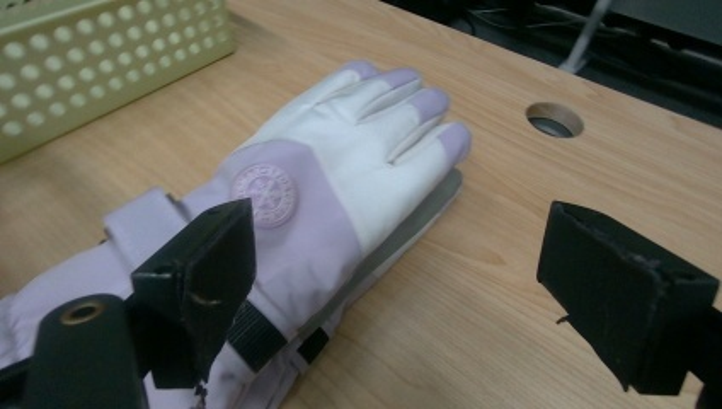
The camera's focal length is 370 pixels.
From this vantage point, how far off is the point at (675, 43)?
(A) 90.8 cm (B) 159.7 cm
B
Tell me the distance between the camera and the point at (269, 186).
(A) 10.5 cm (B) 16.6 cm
B
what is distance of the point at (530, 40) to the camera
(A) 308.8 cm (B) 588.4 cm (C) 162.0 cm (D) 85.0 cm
C
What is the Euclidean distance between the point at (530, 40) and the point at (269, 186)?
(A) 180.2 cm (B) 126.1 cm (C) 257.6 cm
A
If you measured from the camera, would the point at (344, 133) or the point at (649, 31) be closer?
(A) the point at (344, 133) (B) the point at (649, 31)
A
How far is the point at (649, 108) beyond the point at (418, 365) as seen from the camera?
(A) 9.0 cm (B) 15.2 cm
B
